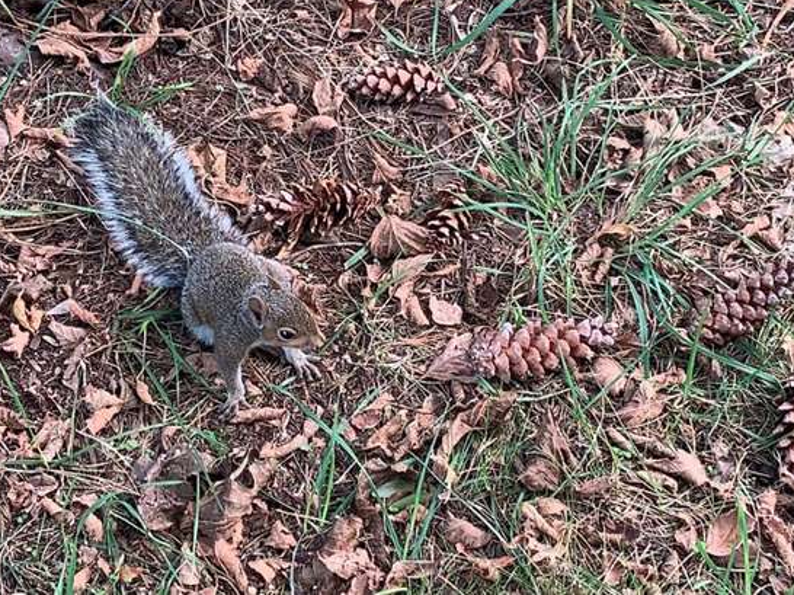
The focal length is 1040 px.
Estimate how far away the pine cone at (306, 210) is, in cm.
282.0
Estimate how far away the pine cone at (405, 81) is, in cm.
306.2
